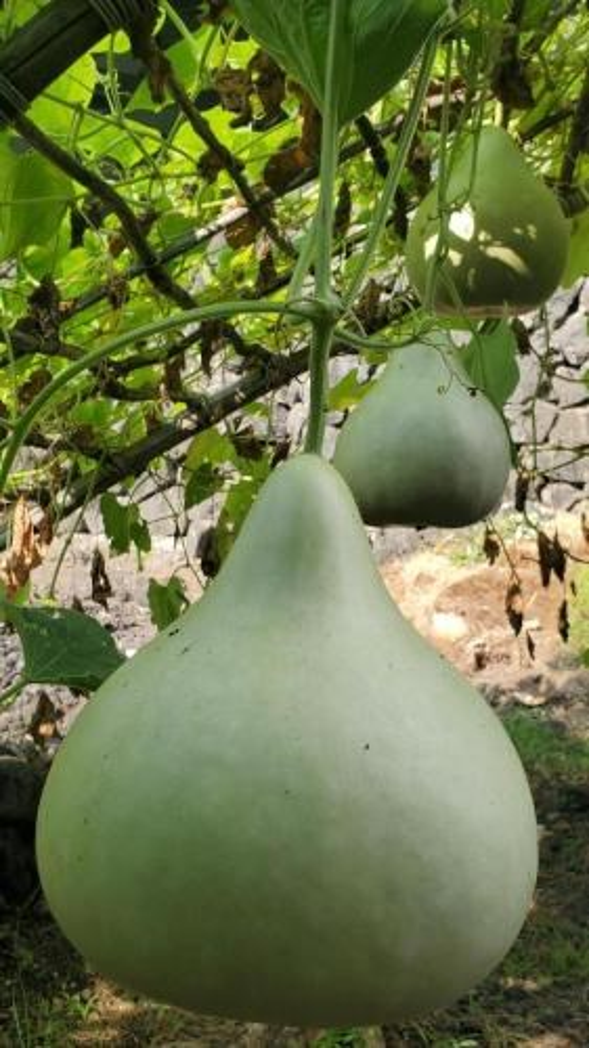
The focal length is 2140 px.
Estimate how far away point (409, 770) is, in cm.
131.6
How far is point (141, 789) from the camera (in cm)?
132.0
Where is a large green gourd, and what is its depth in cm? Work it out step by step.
Pixel: (290, 795)
Edge pixels: (286, 468), (294, 1021)
Size in the image = sqrt((294 - 286)**2 + (1021 - 468)**2) = 553 px
Actual size ~ 34.1 cm
Depth = focal length * actual size / size in the image = 2140 * 34.1 / 553 = 132.0 cm
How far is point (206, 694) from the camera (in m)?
1.33
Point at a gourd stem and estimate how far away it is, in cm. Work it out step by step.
Pixel: (393, 172)
Edge pixels: (348, 307), (439, 34)
Size in the image = sqrt((439 - 348)**2 + (307 - 34)**2) = 288 px
Actual size ~ 19.7 cm
Depth = focal length * actual size / size in the image = 2140 * 19.7 / 288 = 146.4 cm
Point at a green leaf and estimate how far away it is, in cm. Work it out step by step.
Pixel: (493, 363)
Edge pixels: (491, 330), (499, 409)
Size in the image = sqrt((499 - 491)**2 + (409 - 330)**2) = 79 px
Actual size ~ 9.2 cm
Depth = focal length * actual size / size in the image = 2140 * 9.2 / 79 = 249.2 cm
